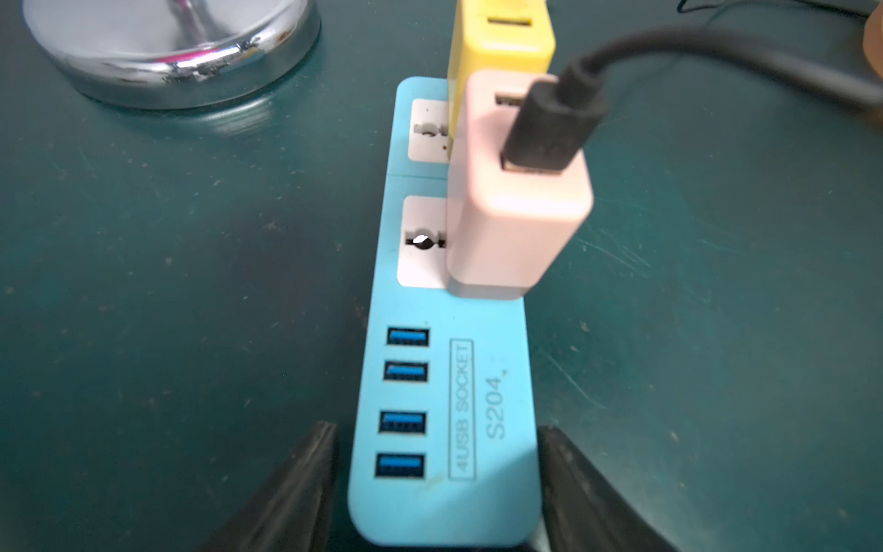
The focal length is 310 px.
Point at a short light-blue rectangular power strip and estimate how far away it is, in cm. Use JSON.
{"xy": [446, 466], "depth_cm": 7.6}
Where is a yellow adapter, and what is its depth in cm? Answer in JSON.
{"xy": [504, 37], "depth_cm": 8.4}
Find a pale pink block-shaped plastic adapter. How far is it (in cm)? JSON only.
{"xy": [516, 215], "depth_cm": 6.3}
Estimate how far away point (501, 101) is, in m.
0.076
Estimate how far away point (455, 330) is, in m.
0.090
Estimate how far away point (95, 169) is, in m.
0.142
